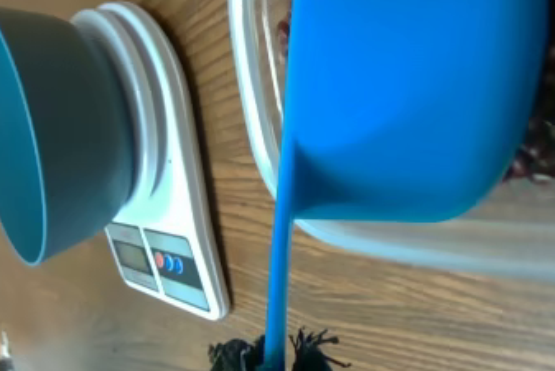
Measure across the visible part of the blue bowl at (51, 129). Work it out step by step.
Physical size ≈ 13.5 cm
Edge pixels: (21, 13), (80, 239)
Apparent size = √((80 - 21)² + (239 - 13)²) = 234 px
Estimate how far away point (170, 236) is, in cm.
36.7
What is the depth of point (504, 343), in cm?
21.2
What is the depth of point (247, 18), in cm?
17.9
